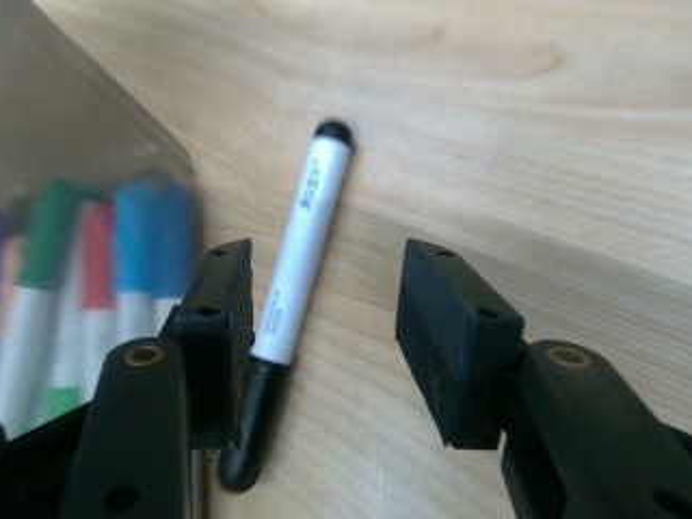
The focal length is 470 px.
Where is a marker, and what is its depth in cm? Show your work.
Position in the image: (329, 148)
Edge pixels: (234, 488), (338, 122)
Size in the image = sqrt((338 - 234)^2 + (488 - 122)^2) = 380 px
True size ≈ 13.3 cm
Depth = focal length * true size / size in the image = 470 * 13.3 / 380 = 16.4 cm
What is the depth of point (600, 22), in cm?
15.3
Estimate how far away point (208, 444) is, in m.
0.081
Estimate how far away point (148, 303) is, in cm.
18.0
